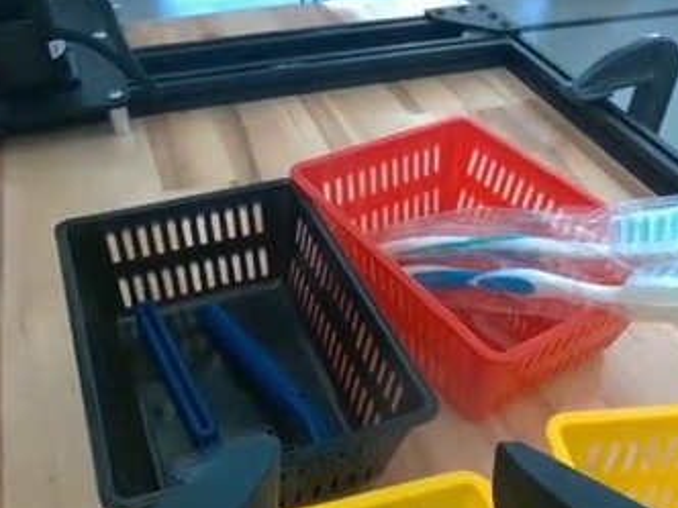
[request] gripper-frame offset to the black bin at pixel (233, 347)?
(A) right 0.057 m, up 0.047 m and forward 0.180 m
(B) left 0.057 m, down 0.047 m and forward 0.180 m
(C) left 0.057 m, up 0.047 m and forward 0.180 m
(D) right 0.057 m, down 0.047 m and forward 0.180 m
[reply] B
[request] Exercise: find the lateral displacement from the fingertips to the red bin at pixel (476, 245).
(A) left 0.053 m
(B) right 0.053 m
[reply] B
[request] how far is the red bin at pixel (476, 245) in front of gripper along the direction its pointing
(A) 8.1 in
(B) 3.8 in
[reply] A
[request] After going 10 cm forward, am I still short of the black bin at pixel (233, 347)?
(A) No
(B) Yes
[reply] B
